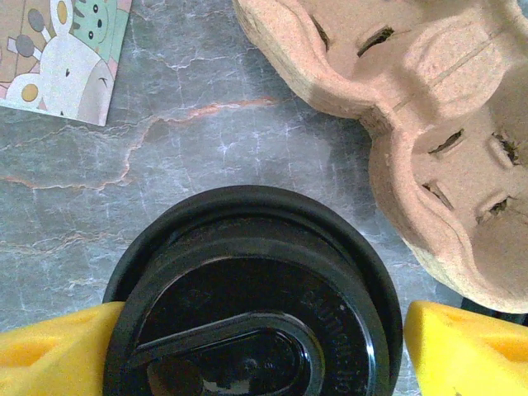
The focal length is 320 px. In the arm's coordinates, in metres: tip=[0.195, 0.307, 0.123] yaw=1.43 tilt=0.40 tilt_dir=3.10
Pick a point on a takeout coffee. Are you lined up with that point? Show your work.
Takeout coffee: at (248, 298)
Spot straight below the gripper: (268, 316)
Offset right in the image ≈ -0.004 m
Offset up in the image ≈ 0.009 m
Image right, in the arm's axes = (cos(yaw), sin(yaw)) = (cos(1.43), sin(1.43)) = (0.140, 0.990)
Image up, in the arm's axes = (-sin(yaw), cos(yaw)) = (-0.990, 0.140)
Move = offset right * image right + offset up * image up = -0.004 * (0.140, 0.990) + 0.009 * (-0.990, 0.140) = (-0.009, -0.003) m
Target = tip + move = (0.195, 0.307) + (-0.009, -0.003) = (0.186, 0.304) m
Distance to move = sqrt((-0.009)^2 + (-0.003)^2) = 0.009 m
Lined up (within 0.02 m)? 0.009 < 0.02, so yes
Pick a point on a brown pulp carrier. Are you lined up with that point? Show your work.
Brown pulp carrier: at (412, 108)
Spot straight below the gripper: (268, 316)
Offset right in the image ≈ 0.058 m
Offset up in the image ≈ 0.069 m
Image right, in the arm's axes = (cos(yaw), sin(yaw)) = (cos(1.43), sin(1.43)) = (0.140, 0.990)
Image up, in the arm's axes = (-sin(yaw), cos(yaw)) = (-0.990, 0.140)
Move = offset right * image right + offset up * image up = 0.058 * (0.140, 0.990) + 0.069 * (-0.990, 0.140) = (-0.060, 0.067) m
Target = tip + move = (0.195, 0.307) + (-0.060, 0.067) = (0.135, 0.374) m
Distance to move = sqrt((-0.060)^2 + 0.067^2) = 0.090 m
Lined up (within 0.02 m)? 0.090 >= 0.02, so no
